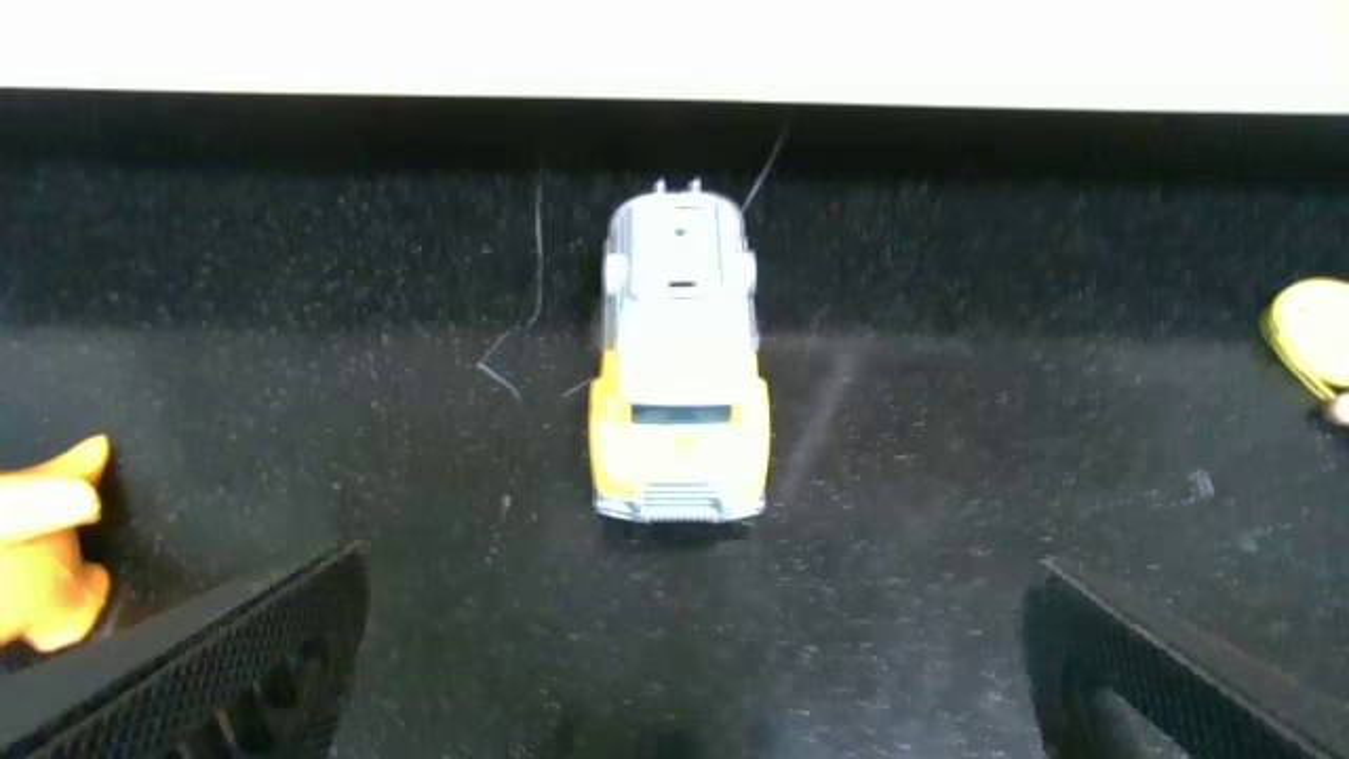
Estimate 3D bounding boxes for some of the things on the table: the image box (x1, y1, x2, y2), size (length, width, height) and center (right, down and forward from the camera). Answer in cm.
1. yellow white toy car: [588, 181, 769, 523]; [9.7, 5.5, 7.1]; [0.1, -0.2, 23.7] cm

